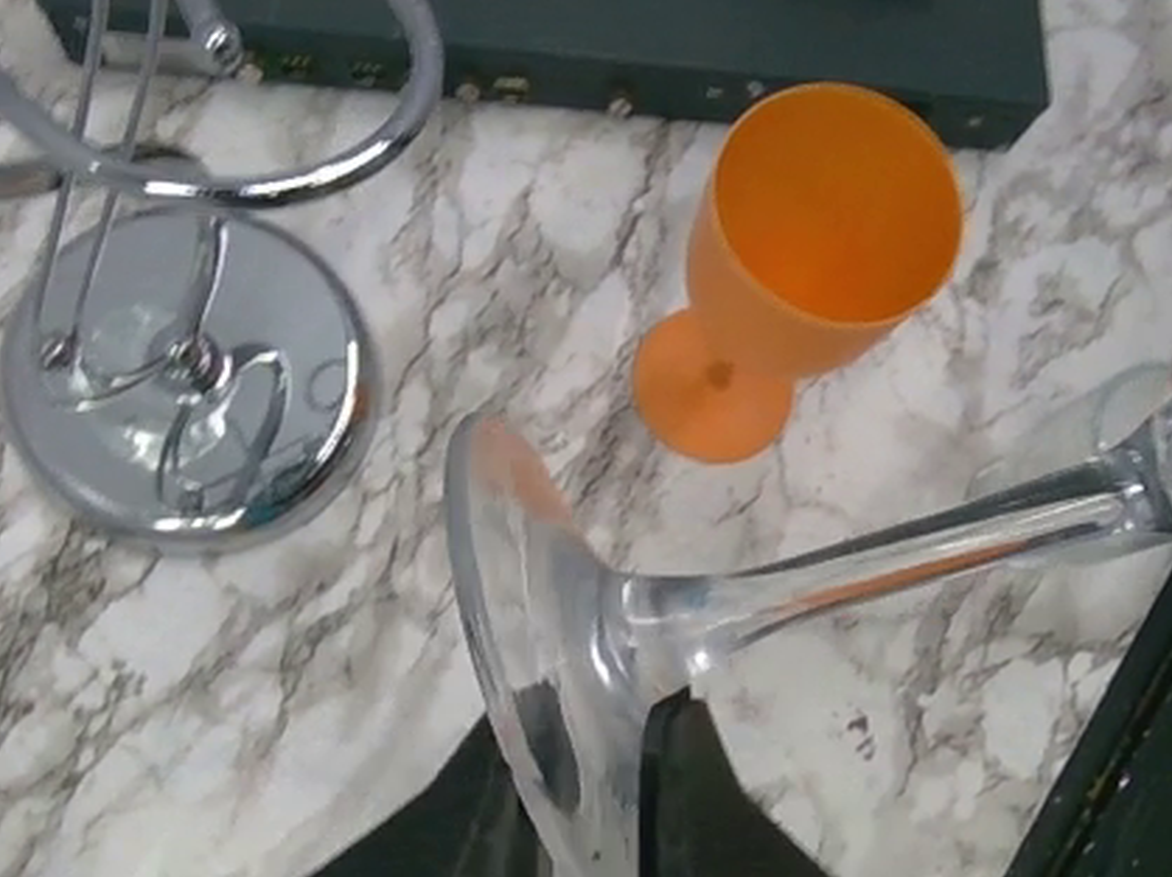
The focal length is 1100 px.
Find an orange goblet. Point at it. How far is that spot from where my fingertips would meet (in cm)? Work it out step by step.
Where the fingertips would meet: at (598, 722), depth ≈ 14.9 cm
Orange goblet: at (828, 225), depth ≈ 39.9 cm
Forward = object depth - fingertip depth = 39.9 - 14.9 = 25.0 cm
Right of the fingertips ≈ 7.2 cm
Down from the fingertips ≈ -14.9 cm
Total distance = √(forward² + right² + down²) = √(25.0² + 7.2² + (-14.9)²) = 30.0 cm
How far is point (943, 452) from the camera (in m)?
0.521
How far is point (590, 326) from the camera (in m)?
0.497
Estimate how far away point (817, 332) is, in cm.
34.3
